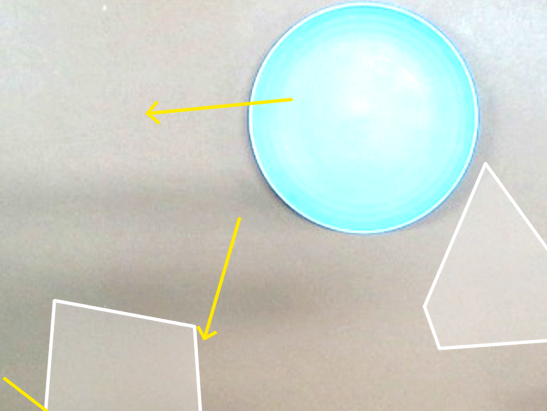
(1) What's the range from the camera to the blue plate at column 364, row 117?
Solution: About 589 millimeters.
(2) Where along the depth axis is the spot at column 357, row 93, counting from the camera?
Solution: About 587 millimeters.
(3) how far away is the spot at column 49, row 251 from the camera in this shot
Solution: About 657 millimeters.
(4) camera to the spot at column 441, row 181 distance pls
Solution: About 582 millimeters.
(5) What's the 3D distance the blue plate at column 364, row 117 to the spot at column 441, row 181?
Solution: About 92 millimeters.
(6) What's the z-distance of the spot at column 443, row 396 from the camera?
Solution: About 622 millimeters.
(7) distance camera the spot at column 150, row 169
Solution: About 629 millimeters.
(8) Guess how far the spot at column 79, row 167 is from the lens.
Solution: About 639 millimeters.
